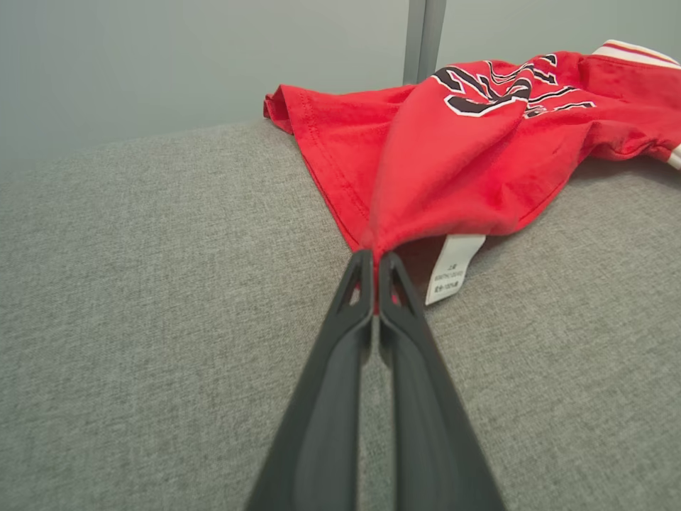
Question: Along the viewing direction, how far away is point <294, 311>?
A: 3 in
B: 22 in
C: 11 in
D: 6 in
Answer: D

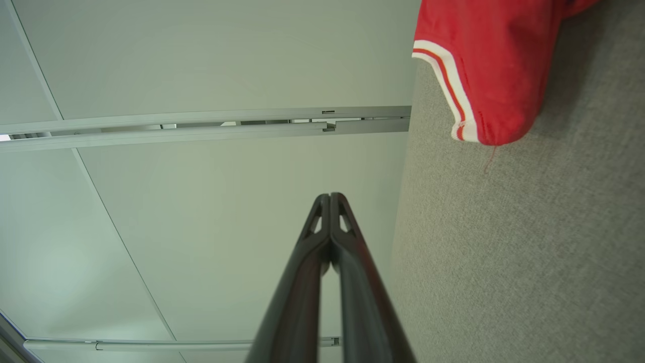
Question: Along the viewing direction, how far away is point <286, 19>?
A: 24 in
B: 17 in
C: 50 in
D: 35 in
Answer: B

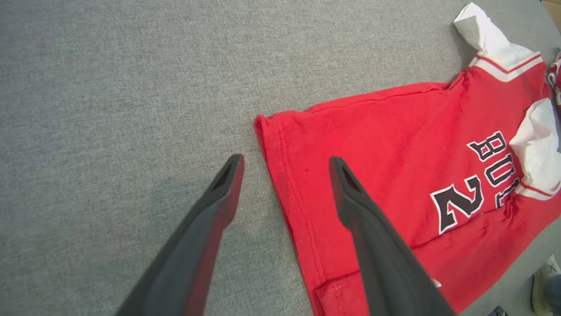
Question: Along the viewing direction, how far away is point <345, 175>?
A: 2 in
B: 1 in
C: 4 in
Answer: C

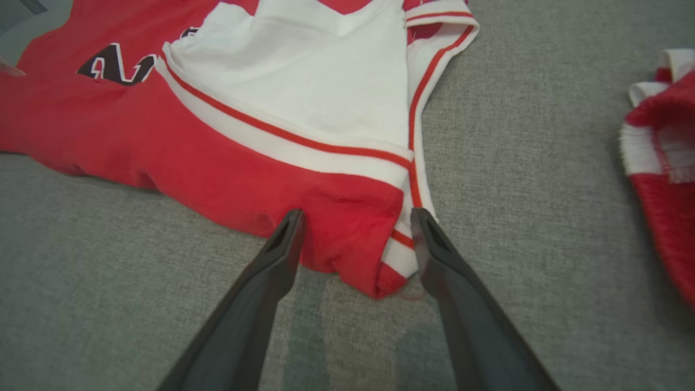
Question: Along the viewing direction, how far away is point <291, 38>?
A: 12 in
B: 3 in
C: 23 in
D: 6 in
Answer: D

